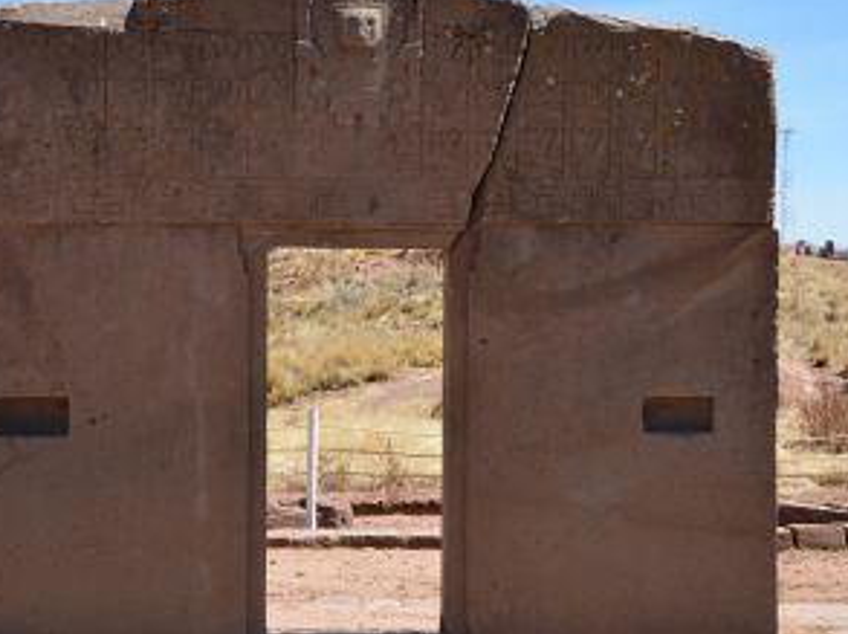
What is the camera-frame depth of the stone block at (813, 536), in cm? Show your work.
Edges: (793, 537), (845, 536)
Physical size across the view ≈ 37.3 cm
Apparent size = √((845 − 793)² + (537 − 536)²) = 52 px
Focal length ≈ 1560 px
Distance = focal length × physical size / apparent size = 1560 × 37.3 / 52 = 1119.0 cm
